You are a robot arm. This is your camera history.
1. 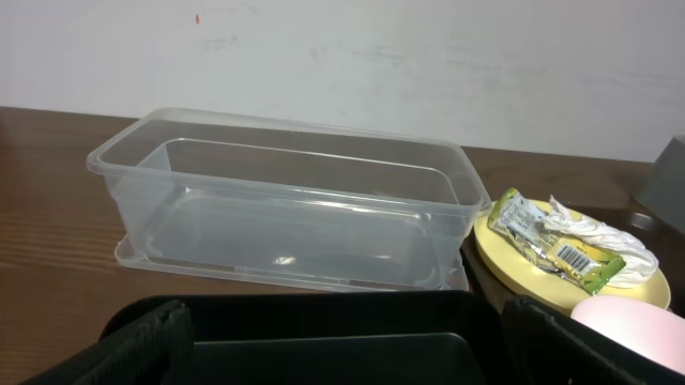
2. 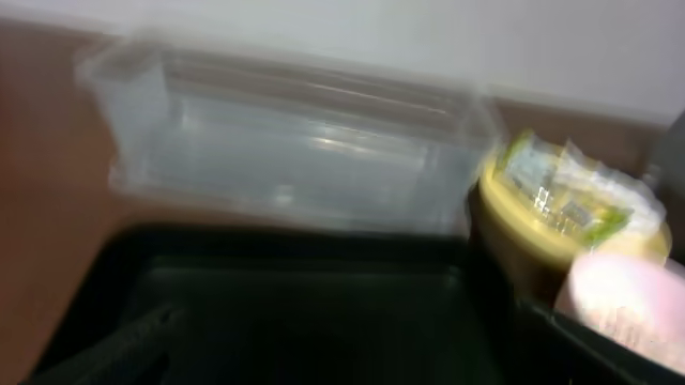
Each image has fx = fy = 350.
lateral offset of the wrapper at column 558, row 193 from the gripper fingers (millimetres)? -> right by 213 mm
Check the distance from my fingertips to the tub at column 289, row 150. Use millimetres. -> 292 mm
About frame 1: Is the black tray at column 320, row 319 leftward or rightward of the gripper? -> left
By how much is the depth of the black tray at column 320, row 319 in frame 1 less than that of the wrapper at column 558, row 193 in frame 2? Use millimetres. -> 80 mm
